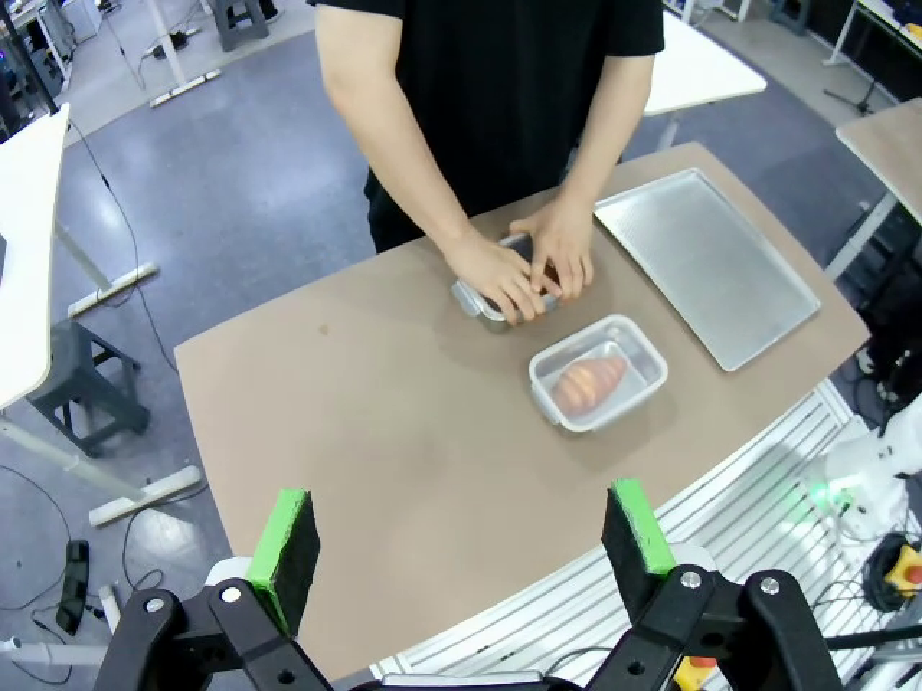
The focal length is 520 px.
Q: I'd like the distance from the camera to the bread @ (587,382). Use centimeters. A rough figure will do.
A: It's 74 centimeters away.
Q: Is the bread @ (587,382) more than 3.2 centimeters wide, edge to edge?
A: yes
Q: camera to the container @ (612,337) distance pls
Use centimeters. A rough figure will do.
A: About 80 centimeters.
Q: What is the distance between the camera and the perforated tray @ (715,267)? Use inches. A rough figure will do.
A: The depth is 35 inches.
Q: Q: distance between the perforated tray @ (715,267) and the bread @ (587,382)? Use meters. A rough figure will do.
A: About 0.39 meters.
